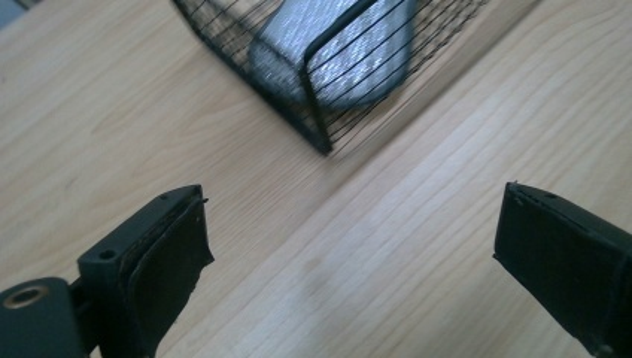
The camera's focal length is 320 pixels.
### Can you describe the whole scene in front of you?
I'm looking down at a light wood-grain surface with a black wire basket near the top of the view. A grey, shiny, fabric-like item is inside the basket. The two dark fingers of my gripper show at the lower left and right.

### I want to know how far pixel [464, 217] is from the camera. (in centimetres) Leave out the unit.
16.1

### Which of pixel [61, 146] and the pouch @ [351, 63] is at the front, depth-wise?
pouch @ [351, 63]

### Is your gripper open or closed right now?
My gripper is open.

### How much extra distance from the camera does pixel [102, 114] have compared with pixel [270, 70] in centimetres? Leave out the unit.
4.9

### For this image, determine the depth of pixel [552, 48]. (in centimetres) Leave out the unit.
18.7

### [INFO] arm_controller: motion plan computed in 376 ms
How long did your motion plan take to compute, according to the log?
376 ms

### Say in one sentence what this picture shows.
It shows a black wire basket holding a grey, soft-looking item on a light wooden surface, with dark gripper fingers on either side of the view.

